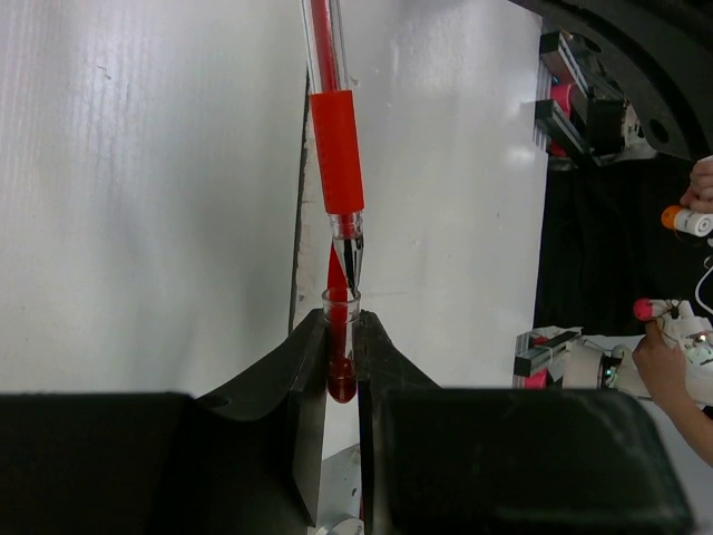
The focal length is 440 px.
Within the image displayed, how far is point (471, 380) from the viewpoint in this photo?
571mm

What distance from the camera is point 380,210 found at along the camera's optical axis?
0.372 meters

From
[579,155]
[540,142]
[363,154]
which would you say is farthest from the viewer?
[579,155]

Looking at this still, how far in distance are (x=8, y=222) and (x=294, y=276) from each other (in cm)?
16.2

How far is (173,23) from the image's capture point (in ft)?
0.715

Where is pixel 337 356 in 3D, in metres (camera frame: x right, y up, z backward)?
(-0.007, -0.025, -0.126)

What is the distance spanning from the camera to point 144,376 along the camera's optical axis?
221 mm

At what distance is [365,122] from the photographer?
1.137 ft

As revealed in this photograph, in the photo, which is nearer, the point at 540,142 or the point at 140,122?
the point at 140,122

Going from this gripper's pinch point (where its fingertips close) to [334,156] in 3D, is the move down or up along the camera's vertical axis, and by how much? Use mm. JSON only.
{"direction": "up", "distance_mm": 45}

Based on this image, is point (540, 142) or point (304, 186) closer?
point (304, 186)

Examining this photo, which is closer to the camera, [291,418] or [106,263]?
[291,418]

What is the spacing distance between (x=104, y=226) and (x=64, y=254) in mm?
21

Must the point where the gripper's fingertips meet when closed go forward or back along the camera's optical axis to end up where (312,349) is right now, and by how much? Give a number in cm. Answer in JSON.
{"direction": "back", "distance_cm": 4.2}

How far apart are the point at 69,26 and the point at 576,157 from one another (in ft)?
3.026

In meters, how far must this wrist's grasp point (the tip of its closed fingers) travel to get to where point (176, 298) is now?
0.123

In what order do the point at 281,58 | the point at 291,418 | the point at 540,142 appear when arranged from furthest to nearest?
the point at 540,142 > the point at 281,58 > the point at 291,418

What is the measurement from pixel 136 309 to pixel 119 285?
15mm

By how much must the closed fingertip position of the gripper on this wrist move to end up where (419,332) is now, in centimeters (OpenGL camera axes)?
(6.6, -4.7, -29.6)

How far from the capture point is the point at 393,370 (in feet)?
0.303

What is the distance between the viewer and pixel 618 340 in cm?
95.3

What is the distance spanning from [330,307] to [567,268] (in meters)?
0.900

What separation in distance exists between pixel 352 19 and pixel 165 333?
10.15 inches

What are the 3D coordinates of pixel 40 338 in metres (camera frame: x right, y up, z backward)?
(-0.136, -0.030, -0.183)

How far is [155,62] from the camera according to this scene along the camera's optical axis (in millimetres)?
212

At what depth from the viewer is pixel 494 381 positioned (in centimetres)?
64.3

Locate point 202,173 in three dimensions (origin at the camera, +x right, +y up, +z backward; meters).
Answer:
(-0.087, 0.052, -0.238)
